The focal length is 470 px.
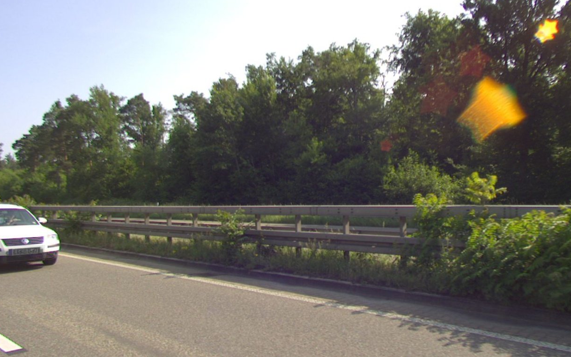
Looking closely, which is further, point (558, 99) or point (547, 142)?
point (547, 142)

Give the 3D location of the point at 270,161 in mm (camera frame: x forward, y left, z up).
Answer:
(54989, 1705, 1899)

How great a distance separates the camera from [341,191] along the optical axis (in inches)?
1632

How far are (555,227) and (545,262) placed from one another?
82 centimetres

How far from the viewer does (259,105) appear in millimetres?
51493

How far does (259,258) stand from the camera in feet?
31.5

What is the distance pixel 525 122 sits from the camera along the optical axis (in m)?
25.6

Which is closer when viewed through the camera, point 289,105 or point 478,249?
point 478,249

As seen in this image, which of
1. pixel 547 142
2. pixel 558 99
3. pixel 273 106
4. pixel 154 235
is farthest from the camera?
pixel 273 106

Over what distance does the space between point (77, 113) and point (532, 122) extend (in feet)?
247

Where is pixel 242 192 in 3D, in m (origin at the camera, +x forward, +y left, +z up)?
(50.03, 4.45, -1.49)

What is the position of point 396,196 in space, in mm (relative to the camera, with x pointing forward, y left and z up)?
(36917, -8887, -1352)

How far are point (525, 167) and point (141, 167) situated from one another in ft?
178

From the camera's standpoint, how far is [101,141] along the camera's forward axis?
8260 cm

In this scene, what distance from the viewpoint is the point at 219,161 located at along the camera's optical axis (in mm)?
49784

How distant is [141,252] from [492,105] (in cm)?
2176

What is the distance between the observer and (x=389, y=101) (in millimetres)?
70623

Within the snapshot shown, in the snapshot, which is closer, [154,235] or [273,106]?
[154,235]

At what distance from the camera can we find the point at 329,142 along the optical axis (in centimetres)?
4507

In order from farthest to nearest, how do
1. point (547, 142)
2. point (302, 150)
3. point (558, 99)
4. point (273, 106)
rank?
point (273, 106)
point (302, 150)
point (547, 142)
point (558, 99)

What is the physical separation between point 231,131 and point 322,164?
12516mm

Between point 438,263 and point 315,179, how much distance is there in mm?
36411

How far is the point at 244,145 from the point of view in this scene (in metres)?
54.1
